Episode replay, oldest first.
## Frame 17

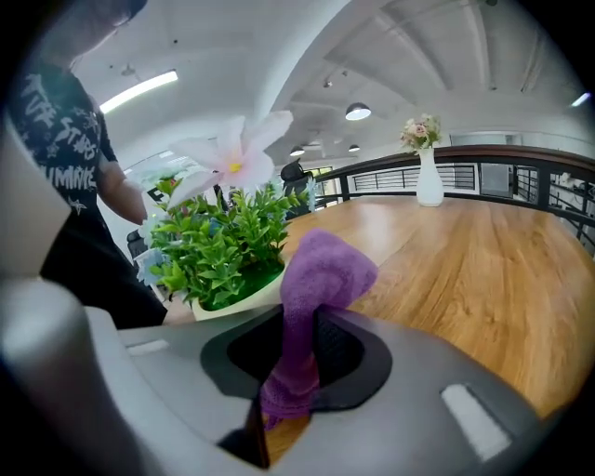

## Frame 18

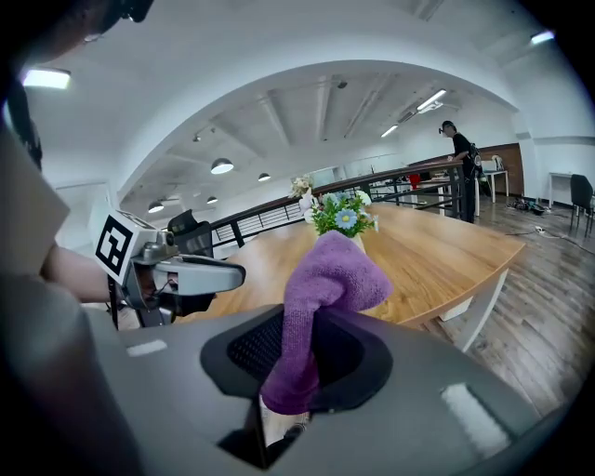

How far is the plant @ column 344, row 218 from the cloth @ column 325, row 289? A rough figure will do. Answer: 201 millimetres
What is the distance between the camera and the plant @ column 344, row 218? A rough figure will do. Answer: 269 millimetres
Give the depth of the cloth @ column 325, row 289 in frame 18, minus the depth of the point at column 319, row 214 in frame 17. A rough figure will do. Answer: -560 millimetres
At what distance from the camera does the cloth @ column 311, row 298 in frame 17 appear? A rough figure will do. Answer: 95 millimetres
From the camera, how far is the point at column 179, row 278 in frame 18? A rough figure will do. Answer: 102 millimetres
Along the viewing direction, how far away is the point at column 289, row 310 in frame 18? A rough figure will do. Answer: 90 millimetres
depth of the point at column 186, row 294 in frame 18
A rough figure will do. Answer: 102 millimetres
